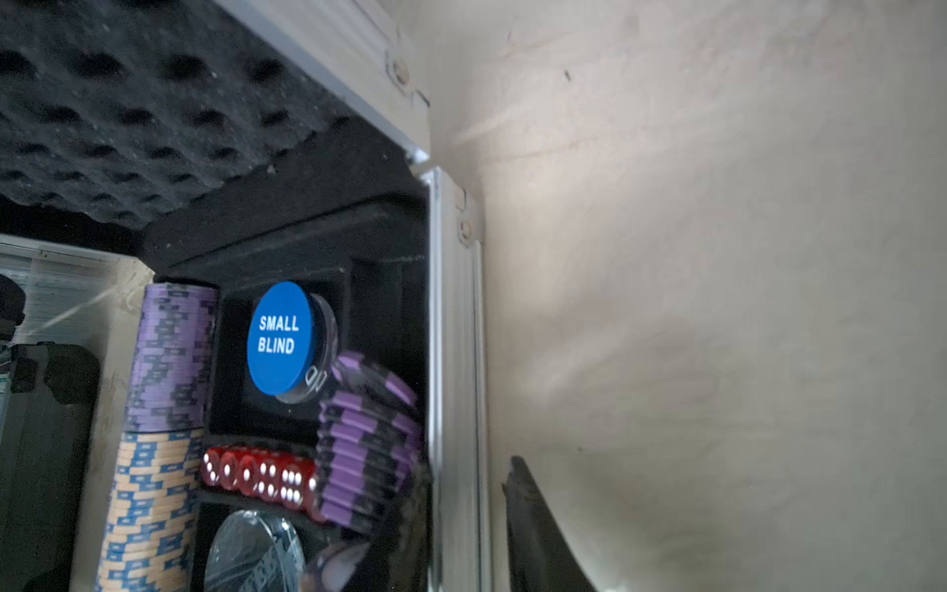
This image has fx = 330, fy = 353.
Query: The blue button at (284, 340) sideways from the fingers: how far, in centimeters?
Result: Left: 8.5 centimeters.
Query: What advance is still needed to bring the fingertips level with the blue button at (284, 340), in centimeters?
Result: About 6.4 centimeters.
